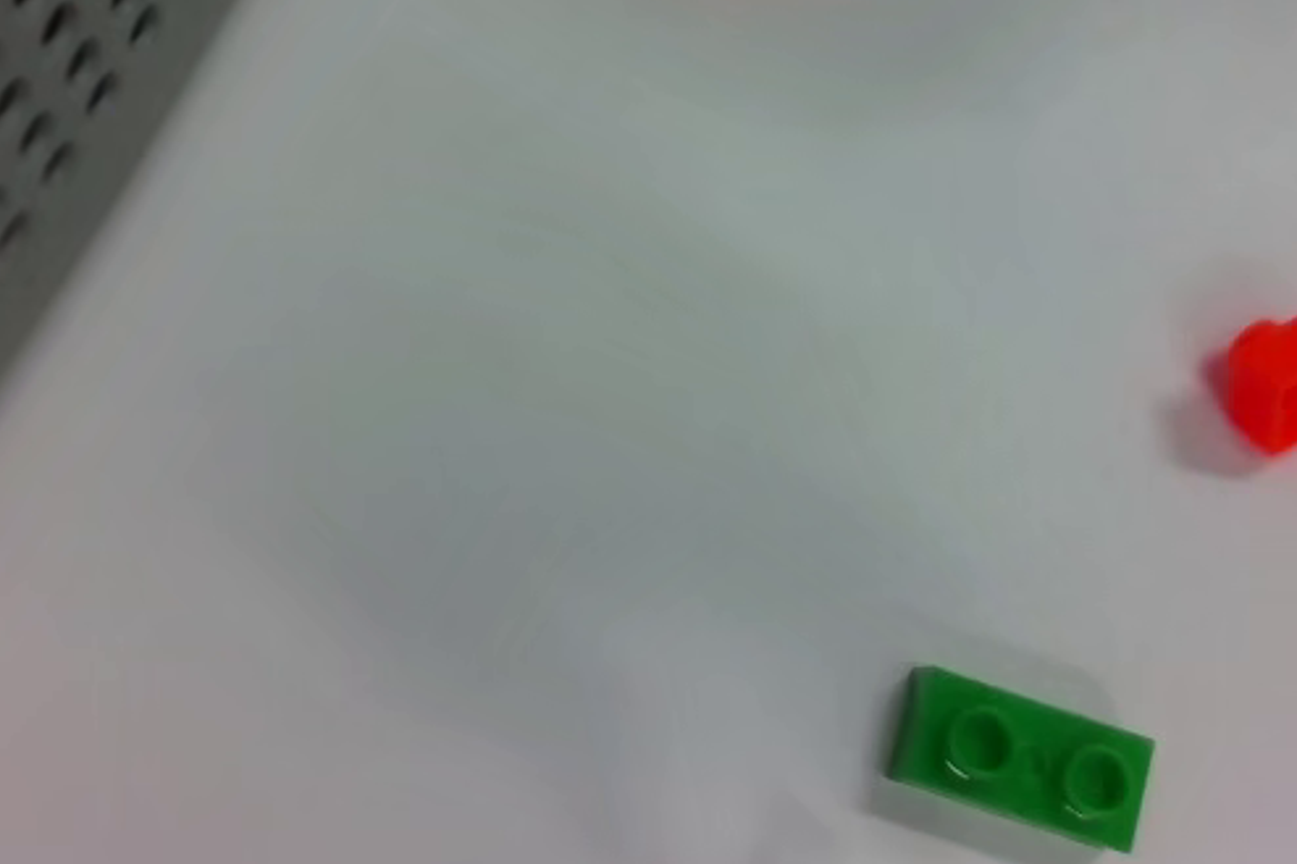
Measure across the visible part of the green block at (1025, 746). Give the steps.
Physical span ≈ 1.6 cm
Endpoints: (1003, 816), (1040, 703)
Apparent span = sqrt((1040 - 1003)^2 + (816 - 703)^2) = 119 px
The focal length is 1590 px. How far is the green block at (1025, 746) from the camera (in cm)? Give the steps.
Distance = focal length * physical span / apparent span = 1590 * 1.6 / 119 = 21.4 cm
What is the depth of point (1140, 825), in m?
0.223
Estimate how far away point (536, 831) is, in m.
0.218
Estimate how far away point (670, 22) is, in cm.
24.9
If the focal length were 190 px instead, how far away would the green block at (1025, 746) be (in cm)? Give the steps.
Distance = focal length * physical span / apparent span = 190 * 1.6 / 119 = 2.6 cm
